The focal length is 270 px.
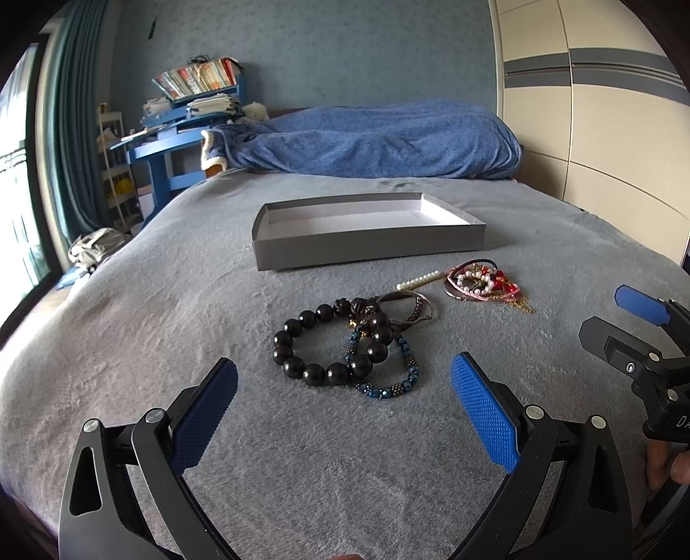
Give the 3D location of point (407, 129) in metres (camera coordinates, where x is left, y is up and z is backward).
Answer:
(-0.274, 0.678, -0.994)

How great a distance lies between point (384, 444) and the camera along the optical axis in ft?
0.391

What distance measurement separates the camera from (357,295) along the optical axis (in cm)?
24.3

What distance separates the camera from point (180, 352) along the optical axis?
0.576ft

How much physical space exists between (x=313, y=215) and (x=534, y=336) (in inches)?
14.65

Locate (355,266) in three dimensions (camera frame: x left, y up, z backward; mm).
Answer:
(-11, 19, -290)

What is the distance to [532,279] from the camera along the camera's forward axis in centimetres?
26.0

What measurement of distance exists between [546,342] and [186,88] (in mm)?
2027

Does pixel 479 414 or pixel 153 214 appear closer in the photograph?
pixel 479 414

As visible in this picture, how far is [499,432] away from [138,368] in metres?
0.230

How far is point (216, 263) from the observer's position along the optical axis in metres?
0.308

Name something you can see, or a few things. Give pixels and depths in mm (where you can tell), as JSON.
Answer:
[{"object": "brown cord bracelet", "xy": [410, 307]}, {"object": "black bead bracelet", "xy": [329, 345]}, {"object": "pearl hair clip", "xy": [419, 280], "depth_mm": 256}, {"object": "grey tray", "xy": [371, 241], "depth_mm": 283}, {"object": "grey bed", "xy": [142, 310], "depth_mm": 219}, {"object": "blue beaded bracelet", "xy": [390, 366]}]

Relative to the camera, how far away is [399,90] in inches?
57.47

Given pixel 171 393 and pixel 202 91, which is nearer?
pixel 171 393

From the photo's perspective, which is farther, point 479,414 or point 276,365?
point 276,365

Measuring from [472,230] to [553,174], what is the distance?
1.552 metres

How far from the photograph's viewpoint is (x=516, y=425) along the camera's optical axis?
0.058 metres

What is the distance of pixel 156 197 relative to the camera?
145.2cm
